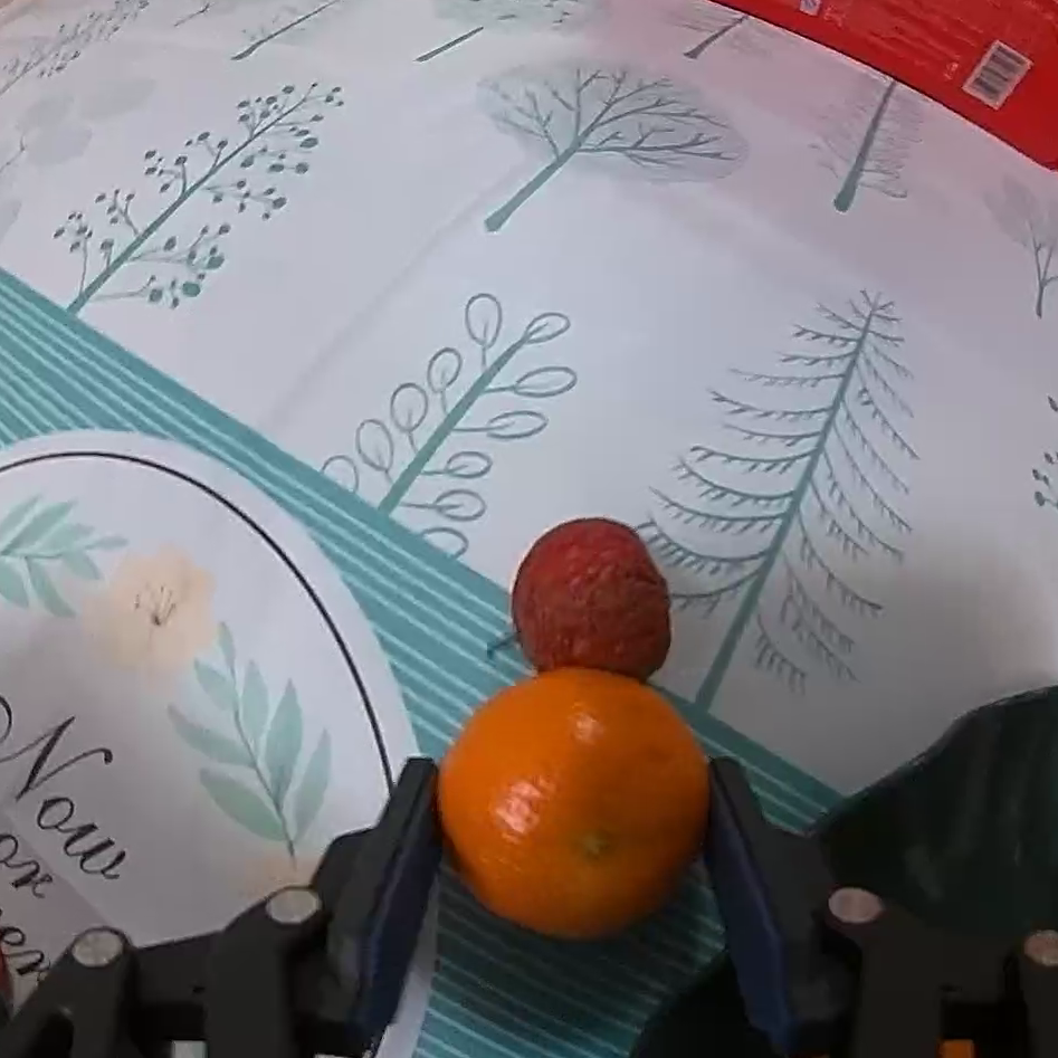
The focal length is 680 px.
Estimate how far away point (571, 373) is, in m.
0.16
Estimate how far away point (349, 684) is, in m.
0.13
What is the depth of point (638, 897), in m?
0.10
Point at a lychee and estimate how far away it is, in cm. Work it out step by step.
Location: (593, 608)
Endpoints: (510, 589), (670, 604)
Apparent size = √((670 - 510)² + (604 - 589)²) = 161 px
Actual size ≈ 2.9 cm
Depth = focal length · actual size / apparent size = 680 · 2.9 / 161 = 12.2 cm
